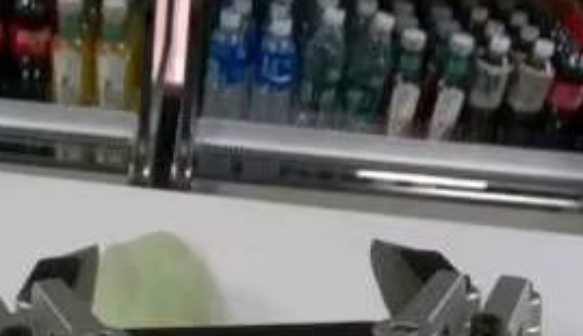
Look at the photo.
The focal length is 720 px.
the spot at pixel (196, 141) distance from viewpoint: 1.106 m
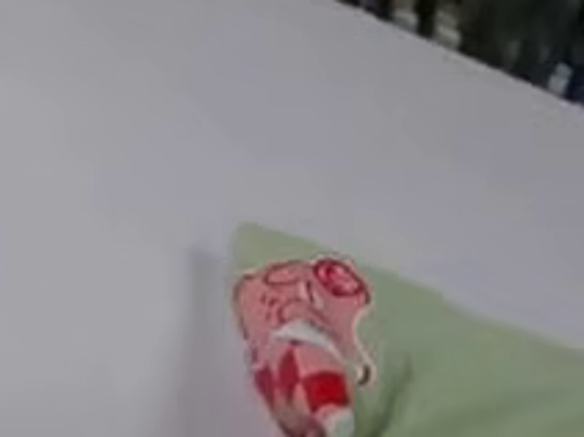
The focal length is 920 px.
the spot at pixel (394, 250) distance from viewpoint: 0.331 m
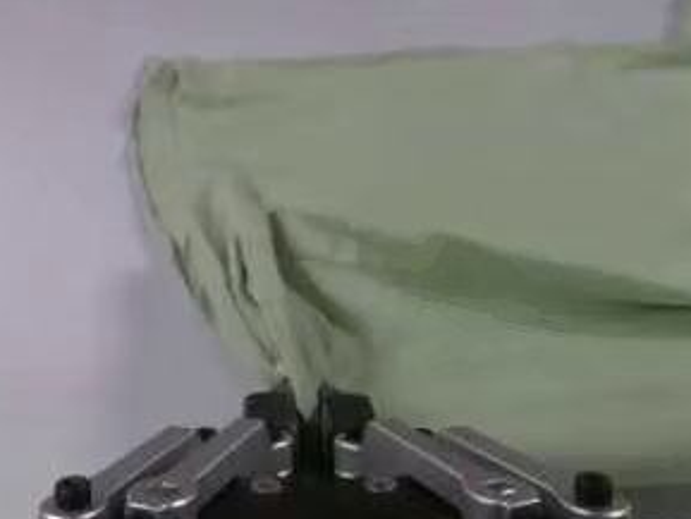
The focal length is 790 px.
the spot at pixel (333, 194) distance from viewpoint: 0.351 m
